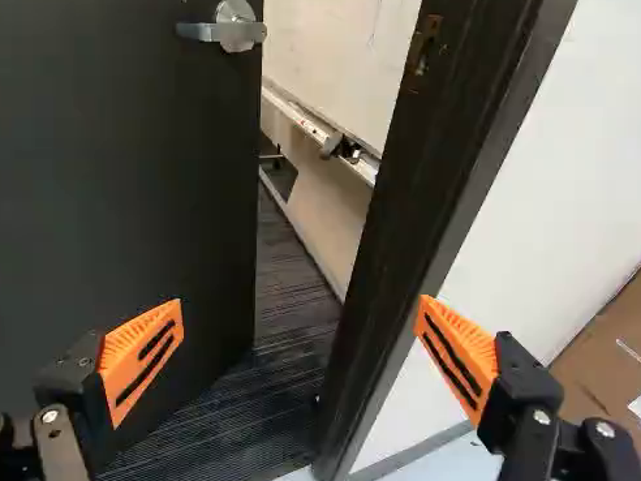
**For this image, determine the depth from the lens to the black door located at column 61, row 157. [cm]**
About 39.0 centimeters

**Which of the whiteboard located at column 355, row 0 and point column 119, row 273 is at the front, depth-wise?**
Point column 119, row 273

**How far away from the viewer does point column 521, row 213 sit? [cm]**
About 39.2 centimeters

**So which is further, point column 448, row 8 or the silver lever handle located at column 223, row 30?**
The silver lever handle located at column 223, row 30

